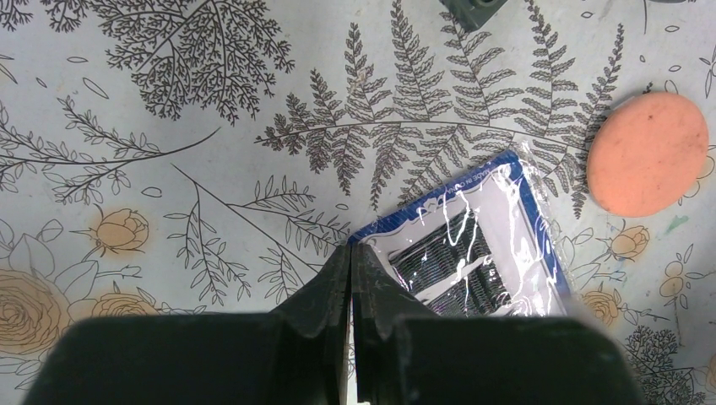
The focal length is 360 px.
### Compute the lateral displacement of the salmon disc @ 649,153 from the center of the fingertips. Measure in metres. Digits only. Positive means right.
+0.123

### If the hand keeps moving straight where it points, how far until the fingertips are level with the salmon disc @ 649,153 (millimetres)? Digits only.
31

